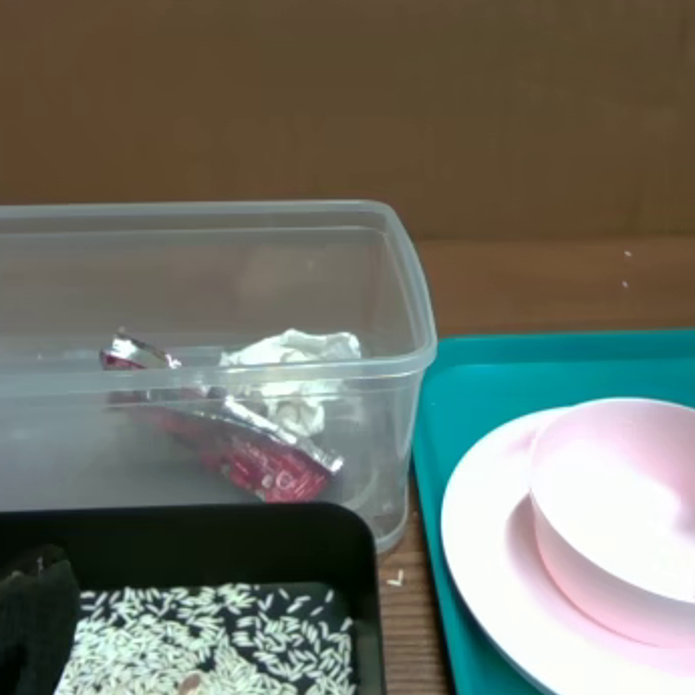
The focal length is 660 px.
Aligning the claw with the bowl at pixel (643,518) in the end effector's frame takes 121 millimeters to the right and 138 millimeters down.
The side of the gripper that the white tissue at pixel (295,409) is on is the left.
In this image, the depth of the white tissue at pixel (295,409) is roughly 254 millimeters.
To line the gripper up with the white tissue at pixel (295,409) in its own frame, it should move 37 millimeters to the left and 60 millimeters down.
